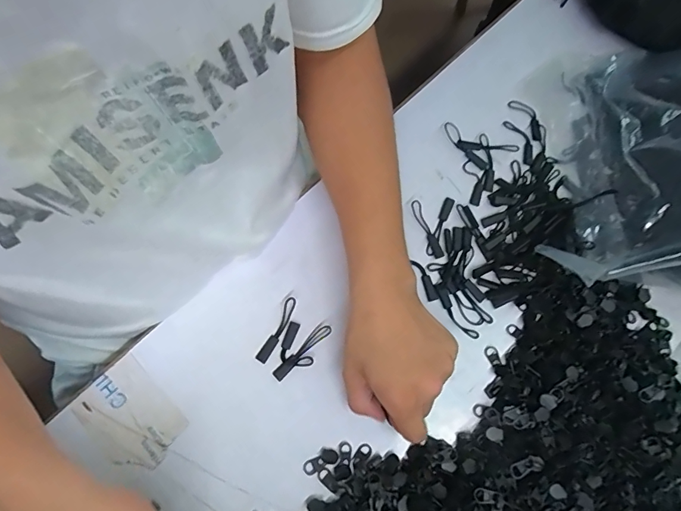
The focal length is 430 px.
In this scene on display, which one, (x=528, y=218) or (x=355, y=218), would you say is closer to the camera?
(x=355, y=218)

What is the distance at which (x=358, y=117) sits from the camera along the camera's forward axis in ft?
1.059

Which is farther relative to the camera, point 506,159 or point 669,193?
point 506,159

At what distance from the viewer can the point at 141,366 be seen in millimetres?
363

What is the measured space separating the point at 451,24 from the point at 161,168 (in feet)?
5.365

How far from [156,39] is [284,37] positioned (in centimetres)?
7.7

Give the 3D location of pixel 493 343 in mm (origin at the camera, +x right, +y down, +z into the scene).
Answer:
(137, 78, 376)

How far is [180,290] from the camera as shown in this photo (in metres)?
0.357

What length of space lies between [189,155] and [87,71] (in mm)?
82

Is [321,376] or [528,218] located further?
[528,218]

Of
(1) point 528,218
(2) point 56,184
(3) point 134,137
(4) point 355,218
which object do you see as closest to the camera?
(2) point 56,184

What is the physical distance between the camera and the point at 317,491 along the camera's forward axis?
1.098ft

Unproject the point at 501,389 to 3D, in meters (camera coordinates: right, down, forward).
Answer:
(0.136, 0.113, 0.356)

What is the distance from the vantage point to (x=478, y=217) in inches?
16.17

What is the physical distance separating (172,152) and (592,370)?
0.365 m

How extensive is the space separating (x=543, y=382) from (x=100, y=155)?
1.166ft

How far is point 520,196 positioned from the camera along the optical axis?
406 millimetres

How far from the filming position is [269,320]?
1.233 ft

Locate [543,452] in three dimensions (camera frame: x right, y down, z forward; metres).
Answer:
(0.155, 0.150, 0.321)

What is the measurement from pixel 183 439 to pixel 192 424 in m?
0.013

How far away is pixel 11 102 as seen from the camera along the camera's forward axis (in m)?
0.184

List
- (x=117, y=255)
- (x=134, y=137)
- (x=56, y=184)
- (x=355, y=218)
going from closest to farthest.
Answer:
(x=56, y=184) → (x=134, y=137) → (x=117, y=255) → (x=355, y=218)

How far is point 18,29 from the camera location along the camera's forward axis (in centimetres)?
16.8
